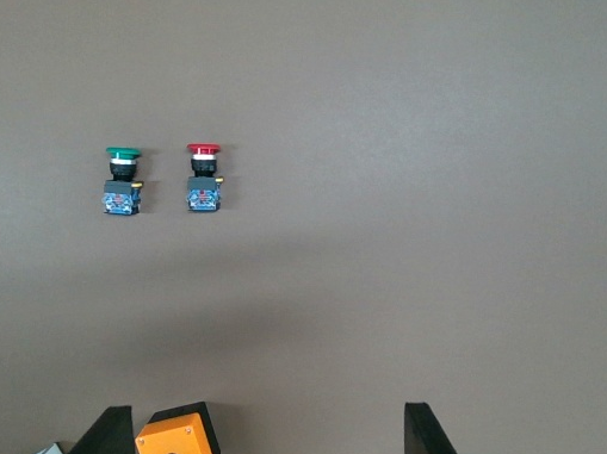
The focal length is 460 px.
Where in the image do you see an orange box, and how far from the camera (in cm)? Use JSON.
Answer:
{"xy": [174, 448], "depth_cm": 53.0}

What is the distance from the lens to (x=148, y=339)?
1.912 feet

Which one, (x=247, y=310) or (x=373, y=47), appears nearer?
(x=373, y=47)

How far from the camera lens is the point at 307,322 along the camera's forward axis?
0.572 meters

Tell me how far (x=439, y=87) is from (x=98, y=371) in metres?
0.552

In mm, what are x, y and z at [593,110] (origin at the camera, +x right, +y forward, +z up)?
(333, 533, 134)

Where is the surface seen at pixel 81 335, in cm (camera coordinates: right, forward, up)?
(-28.7, 58.6, -14.0)

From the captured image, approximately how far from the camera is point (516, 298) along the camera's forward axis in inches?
21.96

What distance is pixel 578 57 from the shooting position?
0.529 meters

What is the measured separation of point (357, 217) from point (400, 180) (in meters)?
0.067

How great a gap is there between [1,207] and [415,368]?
558 mm

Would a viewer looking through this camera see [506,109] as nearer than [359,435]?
Yes

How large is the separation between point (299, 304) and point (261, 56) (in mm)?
299

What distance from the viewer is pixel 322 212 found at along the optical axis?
558mm

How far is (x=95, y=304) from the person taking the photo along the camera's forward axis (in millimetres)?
581

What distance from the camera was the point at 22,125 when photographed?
56.3cm

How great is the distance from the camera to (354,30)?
53.7cm
